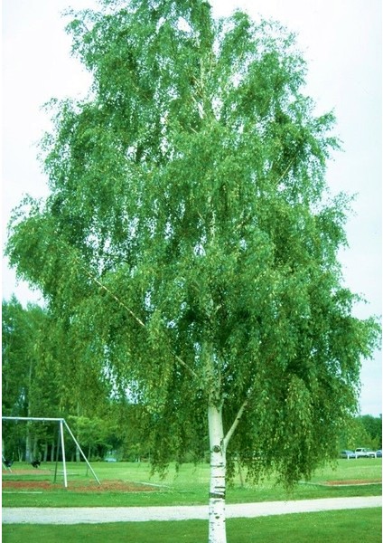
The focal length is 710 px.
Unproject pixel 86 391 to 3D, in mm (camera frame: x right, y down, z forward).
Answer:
(-2109, 2398, 14148)

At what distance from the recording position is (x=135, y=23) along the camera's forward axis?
48.4 ft

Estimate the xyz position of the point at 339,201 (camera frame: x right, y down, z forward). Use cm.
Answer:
(308, -146, 1473)

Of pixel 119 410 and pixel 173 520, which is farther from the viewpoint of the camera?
pixel 173 520

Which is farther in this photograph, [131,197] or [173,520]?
[173,520]

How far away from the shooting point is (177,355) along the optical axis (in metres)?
13.6

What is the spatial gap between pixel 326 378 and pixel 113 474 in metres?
33.9

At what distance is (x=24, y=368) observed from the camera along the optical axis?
5219 cm

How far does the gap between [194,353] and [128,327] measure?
1566 mm

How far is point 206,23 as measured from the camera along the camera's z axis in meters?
15.6

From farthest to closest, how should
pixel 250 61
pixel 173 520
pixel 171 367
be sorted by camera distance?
pixel 173 520 > pixel 250 61 > pixel 171 367

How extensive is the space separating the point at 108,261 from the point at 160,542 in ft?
20.6

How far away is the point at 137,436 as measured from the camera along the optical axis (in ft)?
48.5

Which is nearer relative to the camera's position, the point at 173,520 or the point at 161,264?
the point at 161,264

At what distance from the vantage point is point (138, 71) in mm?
14867

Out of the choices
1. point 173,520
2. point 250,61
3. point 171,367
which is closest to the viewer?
point 171,367

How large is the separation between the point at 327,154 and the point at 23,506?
15713mm

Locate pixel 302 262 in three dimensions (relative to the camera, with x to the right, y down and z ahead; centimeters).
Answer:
(208, -16, 1326)

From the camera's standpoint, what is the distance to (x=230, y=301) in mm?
12836

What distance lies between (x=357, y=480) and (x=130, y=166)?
26.6 metres

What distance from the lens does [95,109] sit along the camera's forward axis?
14750 millimetres

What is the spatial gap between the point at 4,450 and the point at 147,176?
4521 centimetres

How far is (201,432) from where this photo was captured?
14930mm
